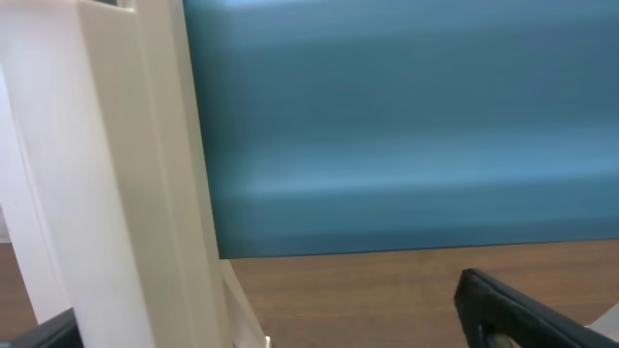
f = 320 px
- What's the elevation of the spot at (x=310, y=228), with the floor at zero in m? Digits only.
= 0.22
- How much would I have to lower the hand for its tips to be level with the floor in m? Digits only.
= 0.20
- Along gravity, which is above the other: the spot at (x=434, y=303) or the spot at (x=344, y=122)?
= spot at (x=344, y=122)
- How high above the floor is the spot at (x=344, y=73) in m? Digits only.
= 0.26
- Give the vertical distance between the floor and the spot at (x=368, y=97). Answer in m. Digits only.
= 0.25
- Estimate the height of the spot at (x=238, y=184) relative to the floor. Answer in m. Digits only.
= 0.23
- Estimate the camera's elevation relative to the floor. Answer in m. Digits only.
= 0.27
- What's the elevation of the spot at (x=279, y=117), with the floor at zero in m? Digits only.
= 0.25
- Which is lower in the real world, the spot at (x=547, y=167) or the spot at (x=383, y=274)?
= spot at (x=383, y=274)
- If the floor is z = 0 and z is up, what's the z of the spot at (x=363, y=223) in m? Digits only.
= 0.22
